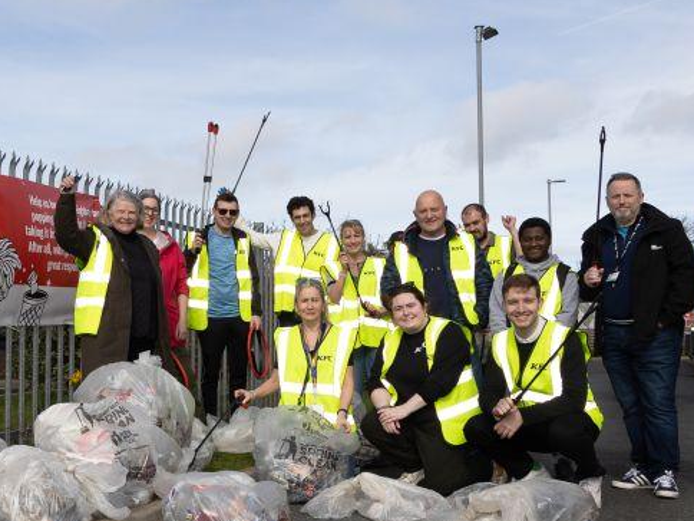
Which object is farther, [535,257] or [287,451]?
[535,257]

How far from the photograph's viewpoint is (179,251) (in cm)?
764

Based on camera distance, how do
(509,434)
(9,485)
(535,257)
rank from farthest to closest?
(535,257) > (509,434) > (9,485)

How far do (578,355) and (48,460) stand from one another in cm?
310

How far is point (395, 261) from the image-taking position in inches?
295

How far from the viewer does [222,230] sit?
26.7ft

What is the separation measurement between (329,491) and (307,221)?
327 centimetres

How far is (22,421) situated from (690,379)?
50.5ft

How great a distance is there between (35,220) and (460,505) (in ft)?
11.6

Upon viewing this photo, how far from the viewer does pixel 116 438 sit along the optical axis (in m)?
5.26

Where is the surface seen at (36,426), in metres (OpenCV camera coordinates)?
(-1.64, 0.88, 5.25)

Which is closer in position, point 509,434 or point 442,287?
point 509,434

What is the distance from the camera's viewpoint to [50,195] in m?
7.25

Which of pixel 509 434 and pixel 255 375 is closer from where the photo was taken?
pixel 509 434

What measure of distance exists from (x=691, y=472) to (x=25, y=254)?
4.94 meters

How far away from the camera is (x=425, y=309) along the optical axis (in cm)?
651

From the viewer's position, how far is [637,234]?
6.38 m

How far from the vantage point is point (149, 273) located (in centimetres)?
671

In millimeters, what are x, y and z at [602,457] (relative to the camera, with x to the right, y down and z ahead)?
(2011, 1551, 8149)

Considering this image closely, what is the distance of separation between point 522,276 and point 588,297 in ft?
2.97

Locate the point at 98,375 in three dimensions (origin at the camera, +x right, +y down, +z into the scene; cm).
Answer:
(-145, 67, 584)

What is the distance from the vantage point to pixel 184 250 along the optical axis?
29.8 ft

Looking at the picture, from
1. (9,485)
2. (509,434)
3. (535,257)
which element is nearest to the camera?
(9,485)
